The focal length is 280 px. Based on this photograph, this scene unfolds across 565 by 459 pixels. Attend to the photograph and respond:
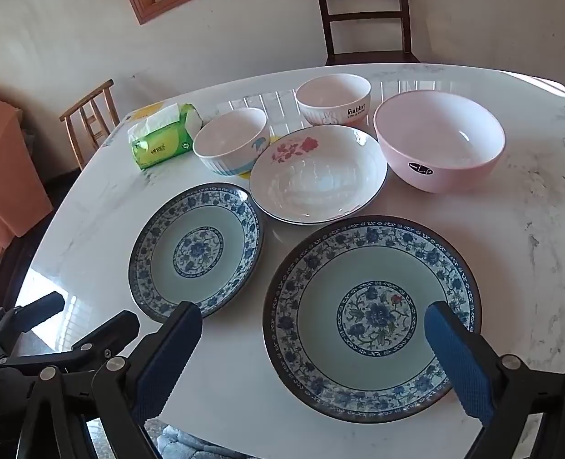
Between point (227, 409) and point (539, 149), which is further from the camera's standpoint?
point (539, 149)

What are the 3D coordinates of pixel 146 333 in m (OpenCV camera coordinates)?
(-0.171, 0.127, 0.299)

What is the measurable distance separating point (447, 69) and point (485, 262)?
0.48 meters

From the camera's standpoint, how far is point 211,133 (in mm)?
411

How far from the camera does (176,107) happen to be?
452mm

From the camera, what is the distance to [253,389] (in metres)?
0.23

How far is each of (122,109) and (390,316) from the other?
5.770 feet

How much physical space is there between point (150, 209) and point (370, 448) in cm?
44.6

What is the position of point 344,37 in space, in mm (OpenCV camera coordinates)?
(234, -785, 925)

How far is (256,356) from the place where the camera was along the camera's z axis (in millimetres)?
253

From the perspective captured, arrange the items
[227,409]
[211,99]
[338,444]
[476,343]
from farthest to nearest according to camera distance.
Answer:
[211,99], [227,409], [338,444], [476,343]

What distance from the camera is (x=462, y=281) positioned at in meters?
0.21

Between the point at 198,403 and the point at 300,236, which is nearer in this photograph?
the point at 198,403

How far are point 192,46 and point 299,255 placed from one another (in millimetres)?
1248

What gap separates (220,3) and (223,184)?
103.3cm

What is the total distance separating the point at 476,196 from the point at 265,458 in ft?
1.20

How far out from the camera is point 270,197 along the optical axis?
350 mm

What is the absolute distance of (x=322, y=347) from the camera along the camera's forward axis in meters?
0.23

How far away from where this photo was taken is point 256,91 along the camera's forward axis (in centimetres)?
57.1

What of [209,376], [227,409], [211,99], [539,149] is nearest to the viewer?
[227,409]

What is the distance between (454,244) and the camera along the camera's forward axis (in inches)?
10.06

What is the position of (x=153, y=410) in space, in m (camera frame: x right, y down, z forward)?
(-0.042, 0.056, 0.067)

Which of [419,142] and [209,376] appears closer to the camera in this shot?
[209,376]
